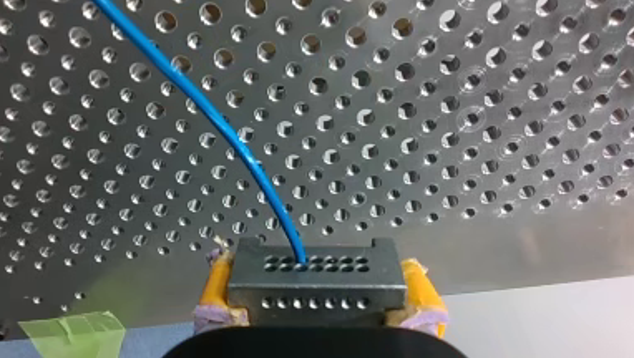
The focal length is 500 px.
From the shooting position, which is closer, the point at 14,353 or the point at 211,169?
the point at 211,169

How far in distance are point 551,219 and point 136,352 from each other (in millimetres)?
286

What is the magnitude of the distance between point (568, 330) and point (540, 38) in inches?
12.40

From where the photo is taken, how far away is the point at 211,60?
228mm

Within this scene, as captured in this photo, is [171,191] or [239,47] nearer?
[239,47]

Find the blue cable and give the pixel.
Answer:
[234, 140]

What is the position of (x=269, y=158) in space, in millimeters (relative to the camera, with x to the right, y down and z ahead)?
(-25, -11, 259)

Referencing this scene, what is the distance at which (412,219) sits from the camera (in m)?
0.28

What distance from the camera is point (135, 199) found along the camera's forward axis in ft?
0.91

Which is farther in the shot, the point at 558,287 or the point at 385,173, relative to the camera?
the point at 558,287

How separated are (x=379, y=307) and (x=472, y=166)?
164 mm

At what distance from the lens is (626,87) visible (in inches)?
9.28

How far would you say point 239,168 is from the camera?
0.26 metres

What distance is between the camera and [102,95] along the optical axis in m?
0.24

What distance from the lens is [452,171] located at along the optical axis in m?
0.27

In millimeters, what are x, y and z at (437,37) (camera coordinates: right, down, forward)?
(53, -62, 222)

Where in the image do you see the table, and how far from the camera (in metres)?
(470, 103), 0.241 metres

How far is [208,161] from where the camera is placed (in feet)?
0.85

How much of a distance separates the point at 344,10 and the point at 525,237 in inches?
6.69
